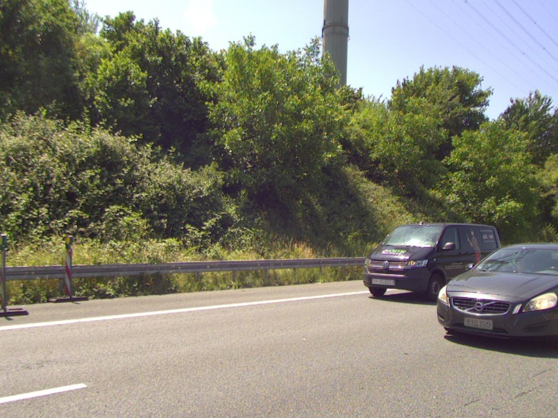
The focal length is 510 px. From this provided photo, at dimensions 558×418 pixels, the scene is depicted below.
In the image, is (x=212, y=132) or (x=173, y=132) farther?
(x=173, y=132)

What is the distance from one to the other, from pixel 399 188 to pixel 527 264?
2470 cm

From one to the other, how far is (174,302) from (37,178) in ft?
25.4

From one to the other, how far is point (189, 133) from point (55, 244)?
1240cm

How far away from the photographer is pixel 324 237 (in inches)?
948

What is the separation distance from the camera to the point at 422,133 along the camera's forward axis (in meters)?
35.2

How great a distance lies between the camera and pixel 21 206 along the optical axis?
1414 cm

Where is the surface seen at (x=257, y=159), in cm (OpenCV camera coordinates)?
(-108, -229, 2467)

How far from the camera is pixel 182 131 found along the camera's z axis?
2574 centimetres

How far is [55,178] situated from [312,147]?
39.6ft

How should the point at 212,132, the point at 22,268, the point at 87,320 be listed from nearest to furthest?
the point at 87,320 → the point at 22,268 → the point at 212,132

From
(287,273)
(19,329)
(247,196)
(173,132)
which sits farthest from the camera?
(173,132)

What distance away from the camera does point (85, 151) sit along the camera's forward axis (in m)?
17.5

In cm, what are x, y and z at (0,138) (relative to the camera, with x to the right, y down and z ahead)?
(-936, -230, 1681)

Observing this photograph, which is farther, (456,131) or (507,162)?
(456,131)

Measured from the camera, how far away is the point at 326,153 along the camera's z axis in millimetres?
25911

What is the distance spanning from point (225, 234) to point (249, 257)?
2348mm

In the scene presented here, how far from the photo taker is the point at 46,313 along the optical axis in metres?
9.51

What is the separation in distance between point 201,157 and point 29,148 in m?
10.4

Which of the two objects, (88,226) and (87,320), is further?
(88,226)

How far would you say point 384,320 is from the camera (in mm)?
9305

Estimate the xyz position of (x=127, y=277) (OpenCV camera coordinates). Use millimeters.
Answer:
(-4011, 1745, 13154)

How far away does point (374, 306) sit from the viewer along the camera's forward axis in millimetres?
11201
